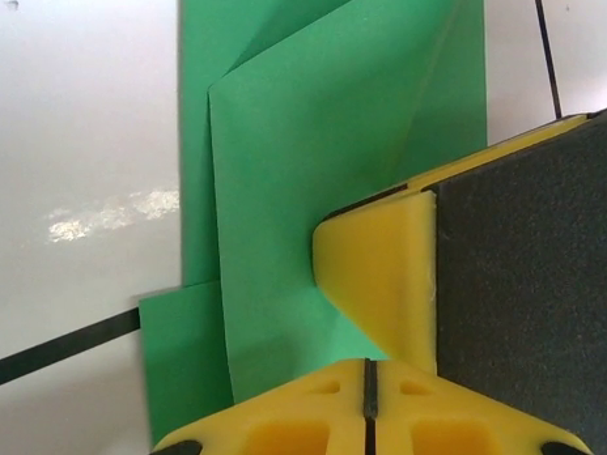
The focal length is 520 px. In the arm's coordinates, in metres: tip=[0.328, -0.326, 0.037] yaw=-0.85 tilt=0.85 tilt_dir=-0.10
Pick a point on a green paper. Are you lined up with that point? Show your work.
Green paper: at (187, 373)
Going straight down, the gripper lands at: (293, 357)
Offset right in the image ≈ -0.023 m
Offset up in the image ≈ 0.000 m
Image right, in the arm's axes = (cos(yaw), sin(yaw)) = (cos(-0.85), sin(-0.85)) = (0.660, -0.751)
Image up, in the arm's axes = (-sin(yaw), cos(yaw)) = (0.751, 0.660)
Move = offset right · image right + offset up · image up = -0.023 · (0.660, -0.751) + 0.000 · (0.751, 0.660) = (-0.015, 0.017) m
Goal = tip + move = (0.328, -0.326) + (-0.015, 0.017) = (0.313, -0.309) m
Length of the move = √((-0.015)² + 0.017²) = 0.023 m
Lined up (within 0.02 m)? 0.023 ≥ 0.02, so no
